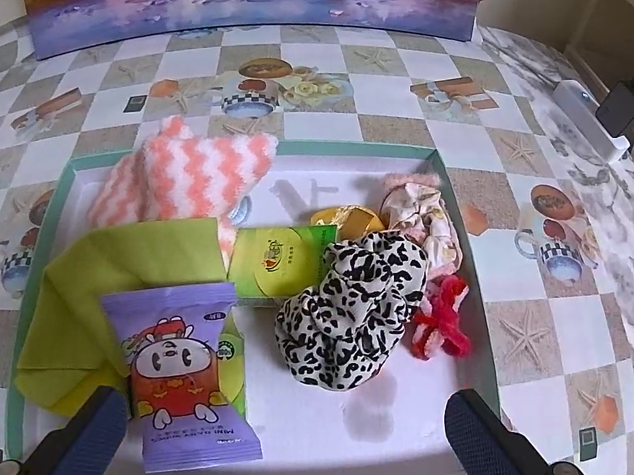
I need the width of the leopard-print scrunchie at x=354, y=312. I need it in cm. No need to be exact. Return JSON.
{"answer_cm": 5}
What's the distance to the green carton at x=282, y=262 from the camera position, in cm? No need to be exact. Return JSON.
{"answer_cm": 21}
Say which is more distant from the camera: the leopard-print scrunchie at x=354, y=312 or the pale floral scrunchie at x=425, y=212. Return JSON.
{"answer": "pale floral scrunchie"}
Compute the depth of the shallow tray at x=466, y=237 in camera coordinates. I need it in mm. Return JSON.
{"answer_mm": 229}
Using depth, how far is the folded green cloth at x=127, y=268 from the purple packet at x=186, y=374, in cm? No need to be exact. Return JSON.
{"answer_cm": 7}
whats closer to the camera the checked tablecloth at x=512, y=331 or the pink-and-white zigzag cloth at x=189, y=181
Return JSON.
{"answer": "pink-and-white zigzag cloth"}
